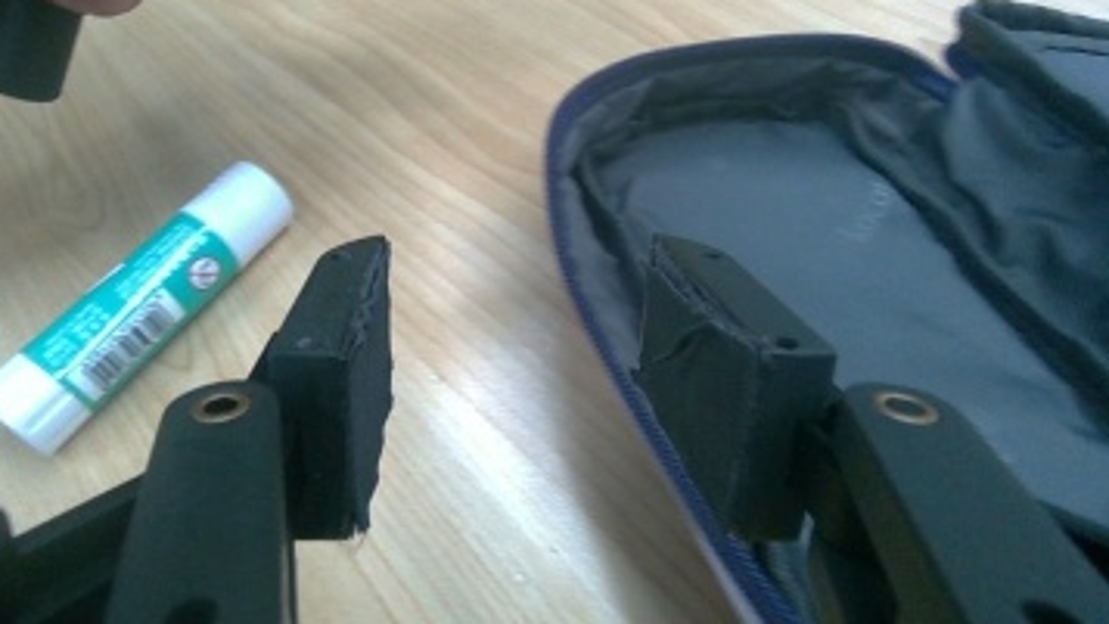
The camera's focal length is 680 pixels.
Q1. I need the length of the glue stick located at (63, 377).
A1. 96 mm

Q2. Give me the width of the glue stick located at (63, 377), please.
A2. 24 mm

